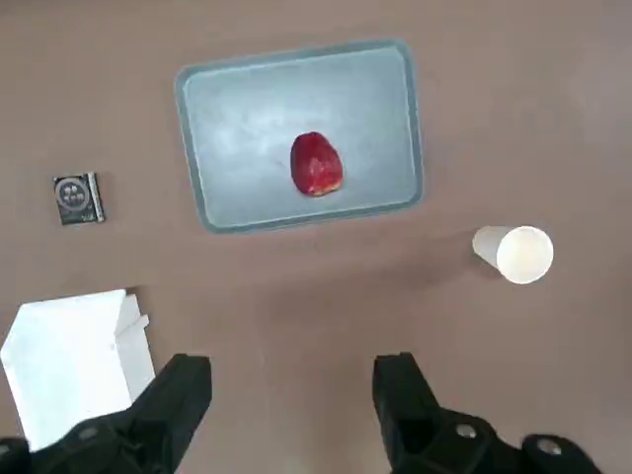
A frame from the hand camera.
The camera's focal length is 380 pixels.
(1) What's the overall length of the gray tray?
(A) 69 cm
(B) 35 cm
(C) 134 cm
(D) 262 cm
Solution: B
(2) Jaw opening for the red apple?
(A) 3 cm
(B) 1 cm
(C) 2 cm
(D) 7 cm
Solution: D
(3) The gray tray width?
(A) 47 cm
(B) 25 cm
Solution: B
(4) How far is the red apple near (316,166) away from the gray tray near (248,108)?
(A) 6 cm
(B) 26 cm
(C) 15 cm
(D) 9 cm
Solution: C
